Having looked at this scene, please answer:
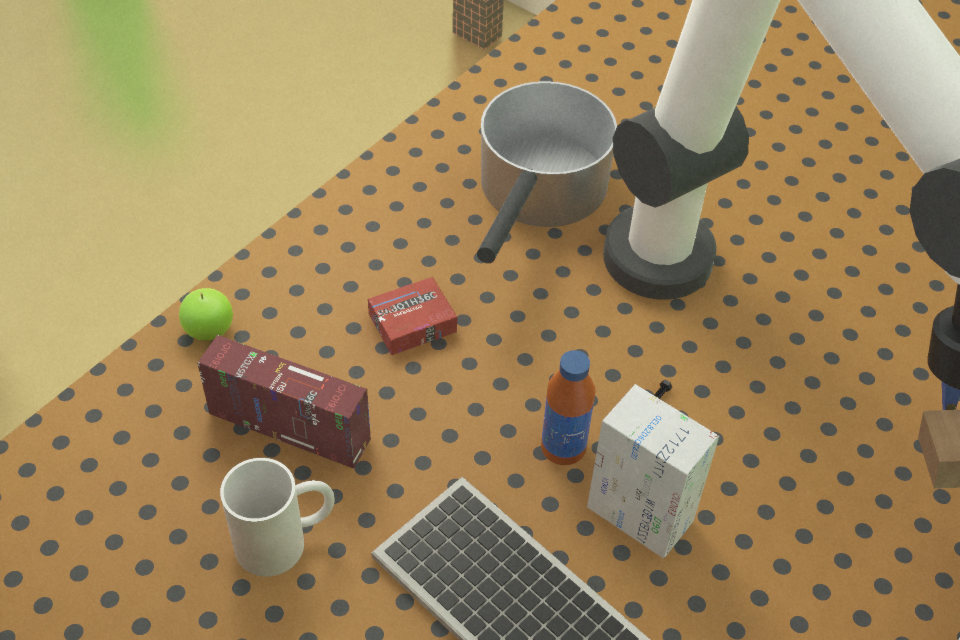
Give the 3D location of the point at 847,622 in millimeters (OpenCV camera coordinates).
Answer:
(367, 302, 1276)

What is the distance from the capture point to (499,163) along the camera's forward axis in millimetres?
1559

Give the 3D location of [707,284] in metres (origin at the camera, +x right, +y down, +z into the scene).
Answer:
(0.277, -0.043, 1.556)

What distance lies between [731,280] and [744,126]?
22.6 cm

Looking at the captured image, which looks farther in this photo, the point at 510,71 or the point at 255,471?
the point at 510,71

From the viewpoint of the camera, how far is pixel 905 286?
5.124ft

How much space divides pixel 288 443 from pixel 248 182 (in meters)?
1.417

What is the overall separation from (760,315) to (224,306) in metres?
0.630

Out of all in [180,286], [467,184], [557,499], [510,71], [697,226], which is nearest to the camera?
[557,499]

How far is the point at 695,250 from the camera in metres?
1.543

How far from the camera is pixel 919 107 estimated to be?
3.502ft

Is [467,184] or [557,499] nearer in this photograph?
[557,499]

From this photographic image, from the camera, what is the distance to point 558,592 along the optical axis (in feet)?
4.165

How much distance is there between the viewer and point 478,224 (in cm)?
160.9

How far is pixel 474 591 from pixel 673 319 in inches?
17.23

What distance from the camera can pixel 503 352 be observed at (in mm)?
1481

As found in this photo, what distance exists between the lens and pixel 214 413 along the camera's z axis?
4.622 ft

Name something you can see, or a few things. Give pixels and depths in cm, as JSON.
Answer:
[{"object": "pot", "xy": [543, 144], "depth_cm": 170.0}, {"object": "box", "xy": [412, 315], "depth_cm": 147.5}]
